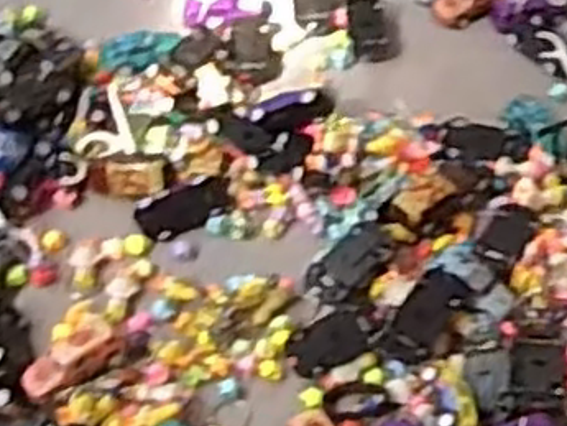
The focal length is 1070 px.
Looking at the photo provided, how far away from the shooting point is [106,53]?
33.38 inches

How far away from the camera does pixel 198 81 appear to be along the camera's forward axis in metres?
0.820

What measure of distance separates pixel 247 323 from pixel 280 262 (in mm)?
59

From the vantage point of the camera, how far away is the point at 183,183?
75.4cm

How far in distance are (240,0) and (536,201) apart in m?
0.301

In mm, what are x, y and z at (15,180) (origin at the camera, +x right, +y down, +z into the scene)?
(-184, -21, 787)

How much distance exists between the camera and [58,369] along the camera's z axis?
66.1 centimetres

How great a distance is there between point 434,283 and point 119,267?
21.3cm

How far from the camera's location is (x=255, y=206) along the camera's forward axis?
2.509 ft

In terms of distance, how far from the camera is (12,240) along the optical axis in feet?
2.497

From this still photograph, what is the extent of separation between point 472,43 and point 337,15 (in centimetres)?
11.0

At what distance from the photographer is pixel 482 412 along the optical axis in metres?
0.615

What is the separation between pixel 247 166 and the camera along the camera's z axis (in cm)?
77.1

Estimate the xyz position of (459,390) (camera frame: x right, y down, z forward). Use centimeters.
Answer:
(10.2, 10.4, 61.6)

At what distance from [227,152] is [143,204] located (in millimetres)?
72

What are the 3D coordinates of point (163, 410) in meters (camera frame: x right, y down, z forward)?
(-0.071, 0.119, 0.655)

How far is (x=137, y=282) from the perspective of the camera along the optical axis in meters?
0.728

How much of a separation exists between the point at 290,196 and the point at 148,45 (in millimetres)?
176
